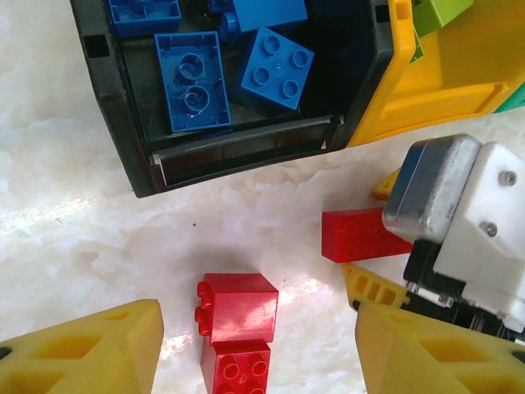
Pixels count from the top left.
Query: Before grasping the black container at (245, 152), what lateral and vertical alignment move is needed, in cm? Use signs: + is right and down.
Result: [-0.7, -2.1]
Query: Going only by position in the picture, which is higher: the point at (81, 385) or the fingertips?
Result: the fingertips
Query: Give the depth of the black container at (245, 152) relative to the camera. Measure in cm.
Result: 16.7
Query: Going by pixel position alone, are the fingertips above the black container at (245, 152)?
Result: no
